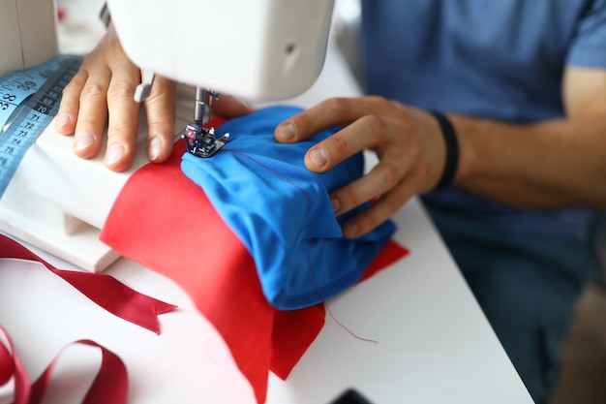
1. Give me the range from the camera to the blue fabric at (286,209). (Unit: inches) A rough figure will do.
Approximately 23 inches.
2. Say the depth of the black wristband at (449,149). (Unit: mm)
Approximately 820 millimetres.
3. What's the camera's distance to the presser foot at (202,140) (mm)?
Approximately 634 millimetres.
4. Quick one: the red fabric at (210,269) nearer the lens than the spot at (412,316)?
Yes.
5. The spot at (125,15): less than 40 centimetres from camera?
No.
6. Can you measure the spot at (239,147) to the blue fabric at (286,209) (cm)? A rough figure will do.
Approximately 8 centimetres.
